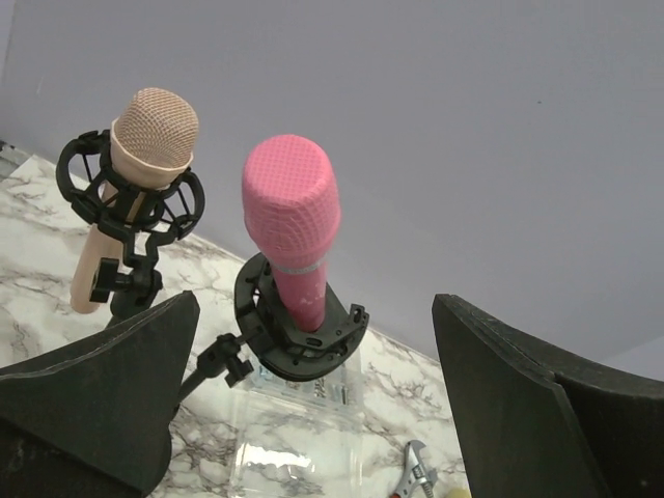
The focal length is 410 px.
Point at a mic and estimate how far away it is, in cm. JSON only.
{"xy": [292, 206], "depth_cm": 16.3}
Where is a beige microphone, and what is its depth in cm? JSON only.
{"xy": [156, 132], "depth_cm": 23.4}
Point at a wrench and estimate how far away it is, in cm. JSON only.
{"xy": [416, 476], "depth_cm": 67.3}
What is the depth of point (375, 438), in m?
0.678
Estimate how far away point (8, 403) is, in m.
0.062
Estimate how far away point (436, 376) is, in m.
0.890
